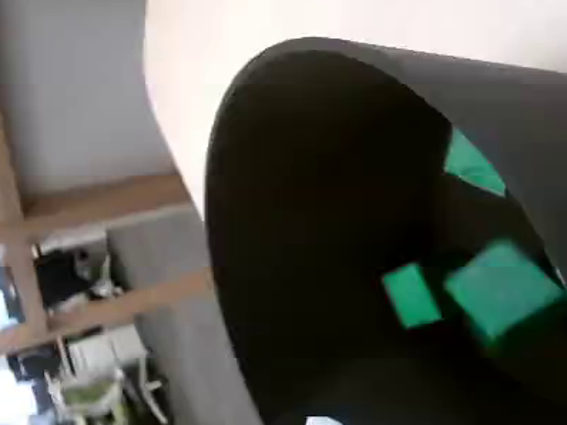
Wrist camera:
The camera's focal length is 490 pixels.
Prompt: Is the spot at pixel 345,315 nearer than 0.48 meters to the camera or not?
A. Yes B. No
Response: A

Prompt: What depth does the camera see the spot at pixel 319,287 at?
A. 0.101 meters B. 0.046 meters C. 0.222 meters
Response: C

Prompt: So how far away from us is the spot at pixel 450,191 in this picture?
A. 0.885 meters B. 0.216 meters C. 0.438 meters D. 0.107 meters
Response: B

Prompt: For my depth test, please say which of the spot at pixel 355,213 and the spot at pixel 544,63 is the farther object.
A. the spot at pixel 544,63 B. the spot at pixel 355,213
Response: B

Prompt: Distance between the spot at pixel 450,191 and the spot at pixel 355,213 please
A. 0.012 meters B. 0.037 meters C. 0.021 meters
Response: B

